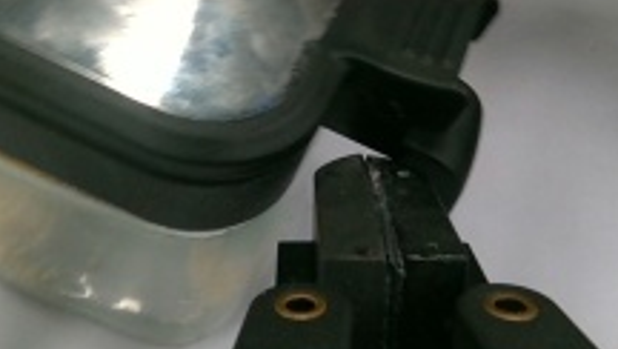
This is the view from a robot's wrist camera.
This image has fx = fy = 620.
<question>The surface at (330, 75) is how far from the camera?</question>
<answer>about 3.5 inches</answer>
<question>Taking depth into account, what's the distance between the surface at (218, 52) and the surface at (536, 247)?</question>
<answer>about 5.3 inches</answer>
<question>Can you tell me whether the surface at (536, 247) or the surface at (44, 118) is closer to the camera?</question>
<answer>the surface at (44, 118)</answer>
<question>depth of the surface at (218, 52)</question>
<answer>about 3.3 inches</answer>
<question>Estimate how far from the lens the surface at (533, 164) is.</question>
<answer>about 7.9 inches</answer>
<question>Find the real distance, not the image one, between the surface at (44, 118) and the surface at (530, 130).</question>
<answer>about 6.6 inches</answer>
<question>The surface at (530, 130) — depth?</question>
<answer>about 8.2 inches</answer>
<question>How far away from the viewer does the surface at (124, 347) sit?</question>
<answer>about 5.6 inches</answer>
